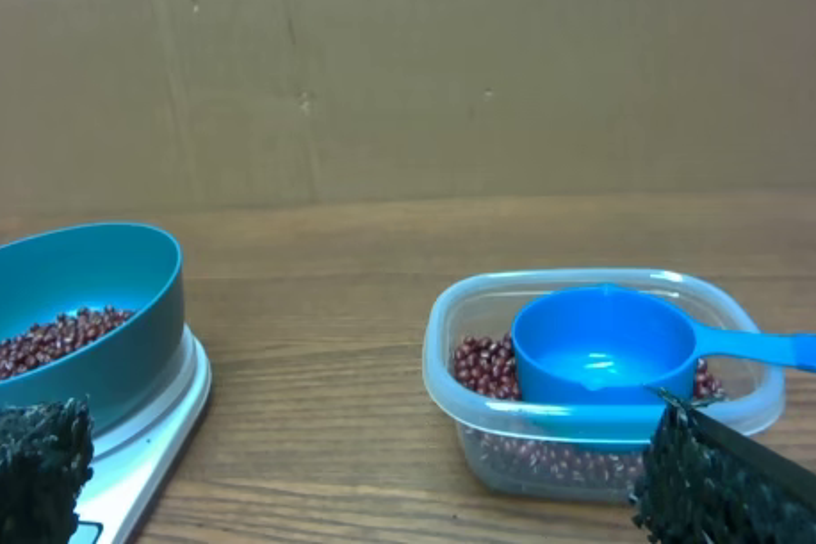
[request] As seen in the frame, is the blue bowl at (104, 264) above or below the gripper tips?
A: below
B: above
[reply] B
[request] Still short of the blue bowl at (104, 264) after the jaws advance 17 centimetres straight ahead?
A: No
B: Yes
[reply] B
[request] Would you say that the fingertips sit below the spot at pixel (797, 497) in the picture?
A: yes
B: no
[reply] B
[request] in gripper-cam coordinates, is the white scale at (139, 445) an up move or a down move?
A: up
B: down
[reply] B
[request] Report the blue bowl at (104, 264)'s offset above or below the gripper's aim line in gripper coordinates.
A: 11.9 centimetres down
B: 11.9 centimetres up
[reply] A
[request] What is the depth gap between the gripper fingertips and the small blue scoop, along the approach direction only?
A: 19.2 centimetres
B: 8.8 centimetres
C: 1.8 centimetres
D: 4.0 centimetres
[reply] A
